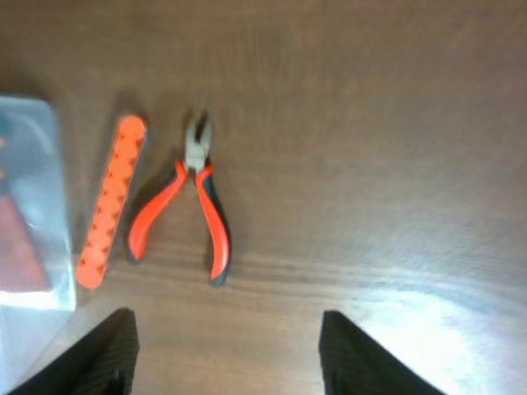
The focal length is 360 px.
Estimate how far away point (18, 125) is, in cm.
24.7
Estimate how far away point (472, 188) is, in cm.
20.9
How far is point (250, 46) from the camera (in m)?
0.210
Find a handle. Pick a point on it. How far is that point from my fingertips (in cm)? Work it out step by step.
Where the fingertips would meet: at (223, 326), depth ≈ 9.5 cm
Handle: at (216, 219), depth ≈ 23.3 cm
Forward = object depth − fingertip depth = 23.3 − 9.5 = 13.8 cm
Right of the fingertips ≈ -0.5 cm
Down from the fingertips ≈ -1.9 cm
Total distance = √(forward² + right² + down²) = √(13.8² + (-0.5)² + (-1.9)²) = 13.9 cm
